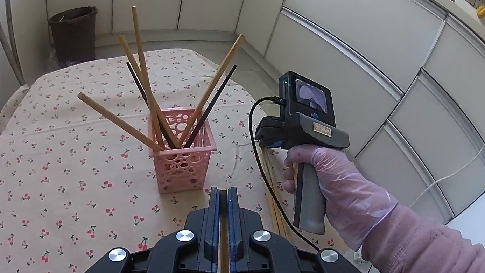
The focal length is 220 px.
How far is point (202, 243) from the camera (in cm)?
7.4
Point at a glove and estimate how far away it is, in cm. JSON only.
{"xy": [358, 203], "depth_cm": 18.8}
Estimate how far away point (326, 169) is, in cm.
21.5
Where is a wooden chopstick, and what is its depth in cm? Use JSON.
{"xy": [239, 41], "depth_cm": 26.1}
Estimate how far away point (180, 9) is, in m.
1.087
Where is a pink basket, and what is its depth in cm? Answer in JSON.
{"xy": [181, 170], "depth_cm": 26.5}
